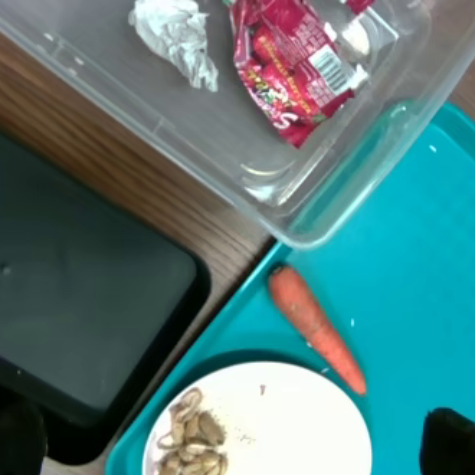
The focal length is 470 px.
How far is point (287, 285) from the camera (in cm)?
34.2
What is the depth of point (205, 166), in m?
0.346
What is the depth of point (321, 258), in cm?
36.7
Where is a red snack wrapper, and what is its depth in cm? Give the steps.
Location: (295, 74)
Edges: (246, 86), (327, 35)
Span in pixels = √((327 - 246)² + (86 - 35)²) = 96 px
Physical span ≈ 6.8 cm
Distance = focal length × physical span / span in pixels = 470 × 6.8 / 96 = 33.3 cm
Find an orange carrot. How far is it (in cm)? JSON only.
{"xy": [292, 295], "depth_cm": 34.3}
